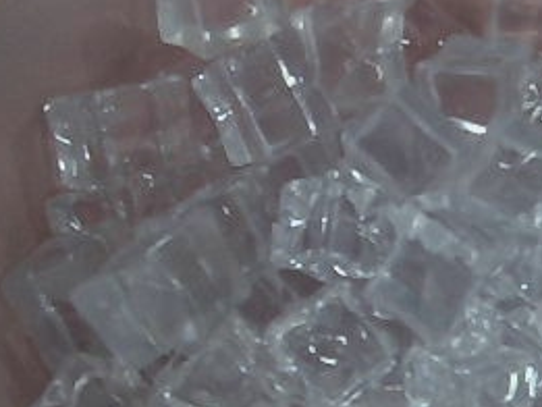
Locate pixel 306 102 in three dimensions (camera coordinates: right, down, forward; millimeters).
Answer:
(8, -23, 221)

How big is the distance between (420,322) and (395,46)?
0.07 meters

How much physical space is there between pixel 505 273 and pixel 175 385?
0.07 meters

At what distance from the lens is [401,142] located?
8.36 inches

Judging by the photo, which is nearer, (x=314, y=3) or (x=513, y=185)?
(x=513, y=185)

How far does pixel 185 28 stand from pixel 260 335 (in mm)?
77

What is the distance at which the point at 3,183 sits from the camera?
199mm

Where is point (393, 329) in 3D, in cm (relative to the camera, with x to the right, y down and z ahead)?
(2.4, 2.5, 19.0)

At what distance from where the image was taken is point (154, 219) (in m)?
0.21

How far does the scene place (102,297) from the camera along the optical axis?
0.615 feet

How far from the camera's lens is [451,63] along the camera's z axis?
0.23 metres

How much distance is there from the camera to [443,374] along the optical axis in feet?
0.58

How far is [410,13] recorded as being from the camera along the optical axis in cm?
23.5

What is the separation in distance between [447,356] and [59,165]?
93mm

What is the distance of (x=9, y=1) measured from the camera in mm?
204

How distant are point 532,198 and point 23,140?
0.11 meters

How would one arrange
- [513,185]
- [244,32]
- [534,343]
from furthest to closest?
[244,32], [513,185], [534,343]

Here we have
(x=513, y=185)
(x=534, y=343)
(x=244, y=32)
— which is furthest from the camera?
(x=244, y=32)

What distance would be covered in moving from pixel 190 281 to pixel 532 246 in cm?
6.9

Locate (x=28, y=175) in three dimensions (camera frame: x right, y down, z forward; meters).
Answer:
(-0.050, -0.006, 0.207)

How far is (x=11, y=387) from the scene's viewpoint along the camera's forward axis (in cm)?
17.8
